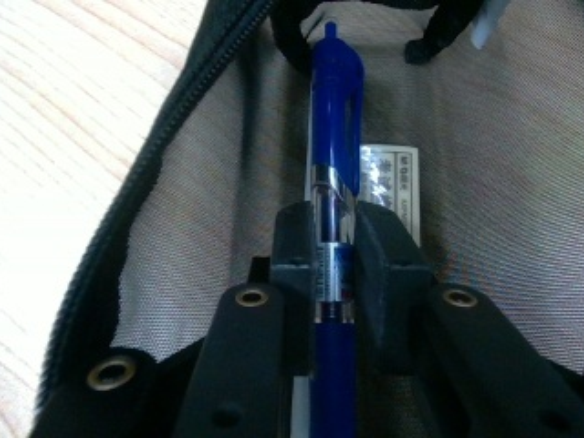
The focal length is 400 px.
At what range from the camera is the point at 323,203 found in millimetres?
98

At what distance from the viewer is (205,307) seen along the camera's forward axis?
0.13 metres

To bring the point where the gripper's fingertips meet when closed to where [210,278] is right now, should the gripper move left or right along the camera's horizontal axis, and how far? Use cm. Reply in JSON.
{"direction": "left", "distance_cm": 3.6}

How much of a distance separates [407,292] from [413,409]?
6.0 cm

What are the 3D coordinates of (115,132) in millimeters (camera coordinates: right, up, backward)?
(-64, 32, -145)

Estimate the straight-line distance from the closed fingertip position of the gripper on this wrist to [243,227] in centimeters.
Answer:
3.3

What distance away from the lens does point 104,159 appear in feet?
0.47

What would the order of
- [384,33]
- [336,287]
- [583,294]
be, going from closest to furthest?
[336,287] → [583,294] → [384,33]

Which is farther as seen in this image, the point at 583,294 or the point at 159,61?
the point at 159,61

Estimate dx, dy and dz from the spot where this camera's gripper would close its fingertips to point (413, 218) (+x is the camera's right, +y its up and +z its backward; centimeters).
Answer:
(3.1, 0.7, -1.8)

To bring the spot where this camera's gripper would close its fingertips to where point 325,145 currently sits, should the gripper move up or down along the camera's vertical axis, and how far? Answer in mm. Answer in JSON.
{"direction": "up", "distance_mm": 25}

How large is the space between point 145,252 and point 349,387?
0.08 meters

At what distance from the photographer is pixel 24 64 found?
15.4cm

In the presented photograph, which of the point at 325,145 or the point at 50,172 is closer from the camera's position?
the point at 325,145

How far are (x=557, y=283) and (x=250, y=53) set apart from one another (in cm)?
13.1

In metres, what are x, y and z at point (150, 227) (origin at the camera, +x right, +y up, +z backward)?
(-0.048, -0.003, -0.135)

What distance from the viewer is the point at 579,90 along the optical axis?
0.456ft

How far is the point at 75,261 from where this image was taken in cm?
13.3

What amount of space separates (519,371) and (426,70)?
0.12m

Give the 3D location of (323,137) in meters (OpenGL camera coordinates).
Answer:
(0.008, 0.021, -0.103)

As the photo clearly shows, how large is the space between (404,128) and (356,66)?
3.3 centimetres

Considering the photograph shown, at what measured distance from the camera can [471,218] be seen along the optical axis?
0.427 ft

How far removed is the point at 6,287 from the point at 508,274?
0.541ft

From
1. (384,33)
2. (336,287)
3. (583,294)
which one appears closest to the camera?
(336,287)

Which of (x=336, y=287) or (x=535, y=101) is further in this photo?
(x=535, y=101)

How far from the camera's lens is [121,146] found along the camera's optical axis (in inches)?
5.63

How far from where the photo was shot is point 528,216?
5.08 inches
